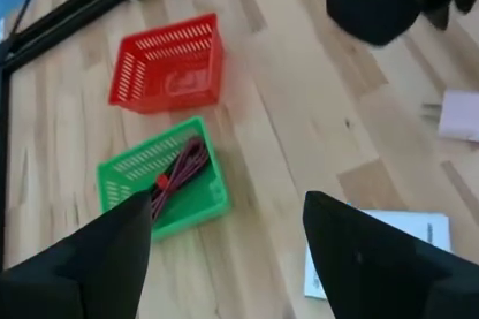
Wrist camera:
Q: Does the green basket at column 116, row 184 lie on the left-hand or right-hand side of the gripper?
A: left
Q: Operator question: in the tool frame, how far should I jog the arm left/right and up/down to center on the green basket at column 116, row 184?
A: left by 0.114 metres and down by 0.156 metres
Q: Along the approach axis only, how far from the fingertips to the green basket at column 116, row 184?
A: 0.334 metres
